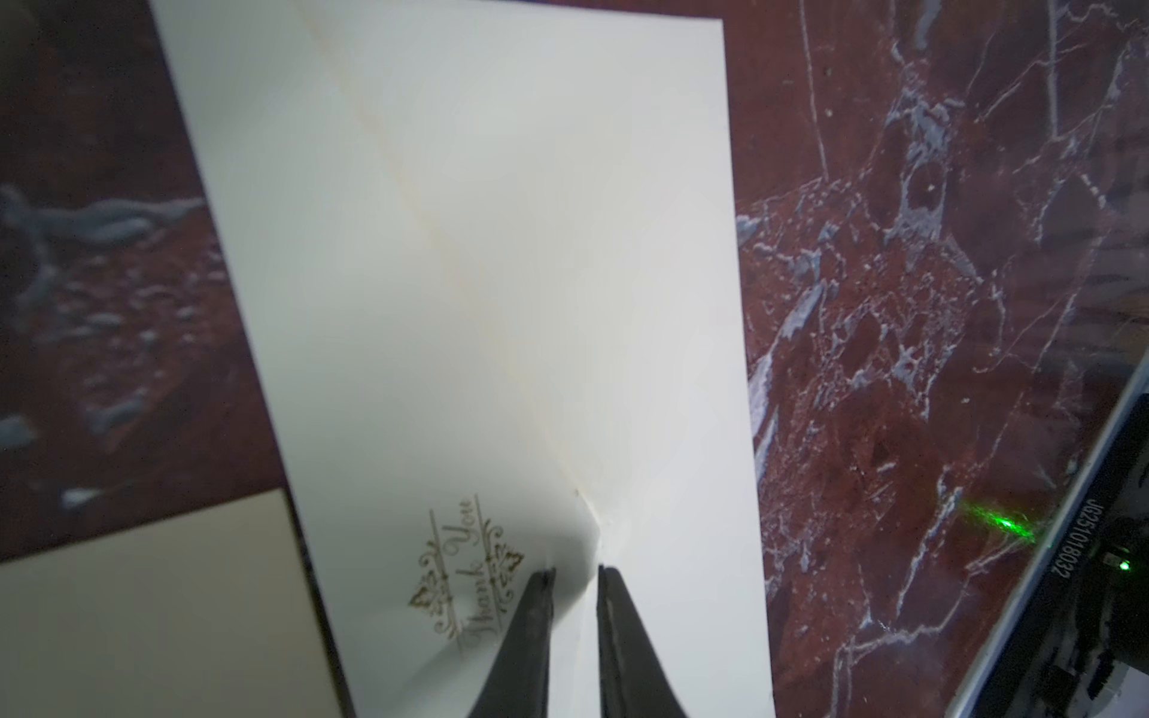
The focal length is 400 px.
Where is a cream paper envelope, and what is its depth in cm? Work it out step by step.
Location: (497, 280)
Endpoints: (258, 374), (743, 337)
Apparent size = √((743 - 258)² + (374 - 337)²) = 486 px
Actual size ≈ 11.3 cm
Distance = focal length · actual size / apparent size = 400 · 11.3 / 486 = 9.3 cm
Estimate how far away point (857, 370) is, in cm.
13.5
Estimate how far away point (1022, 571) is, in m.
0.200
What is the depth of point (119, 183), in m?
0.063
